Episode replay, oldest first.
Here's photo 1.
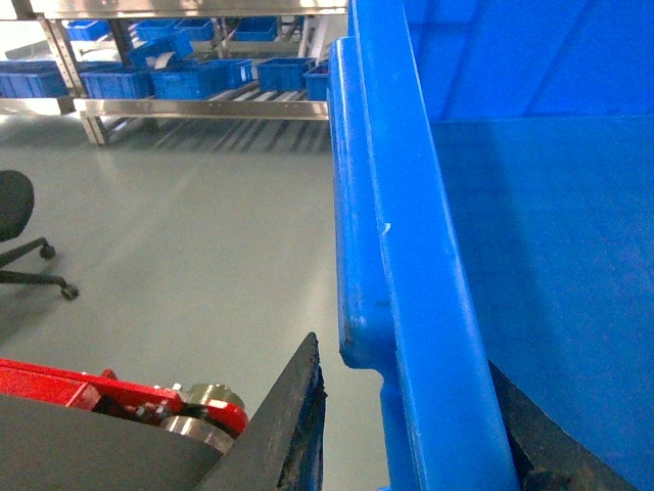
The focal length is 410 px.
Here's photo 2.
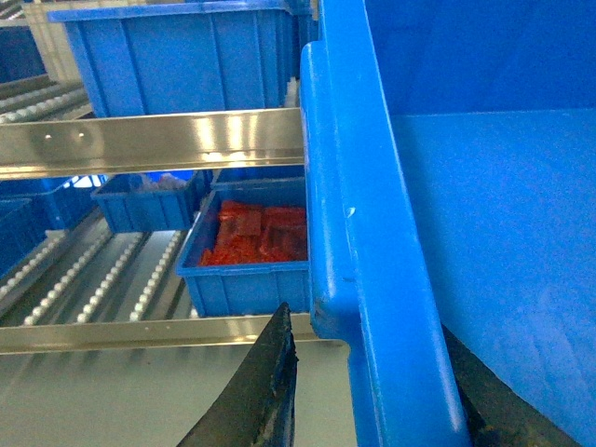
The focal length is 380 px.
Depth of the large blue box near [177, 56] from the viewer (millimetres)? 566 mm
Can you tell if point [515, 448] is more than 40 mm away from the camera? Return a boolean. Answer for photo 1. true
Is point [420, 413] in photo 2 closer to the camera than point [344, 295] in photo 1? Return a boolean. true
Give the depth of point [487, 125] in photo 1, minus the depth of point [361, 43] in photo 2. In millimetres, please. 189 mm
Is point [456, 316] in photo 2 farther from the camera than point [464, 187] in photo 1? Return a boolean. false
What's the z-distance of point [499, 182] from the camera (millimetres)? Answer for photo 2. 283 mm
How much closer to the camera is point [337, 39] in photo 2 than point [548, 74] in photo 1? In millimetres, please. 155 mm
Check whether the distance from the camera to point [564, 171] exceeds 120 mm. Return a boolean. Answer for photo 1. true
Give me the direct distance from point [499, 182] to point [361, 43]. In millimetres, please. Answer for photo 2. 214 mm
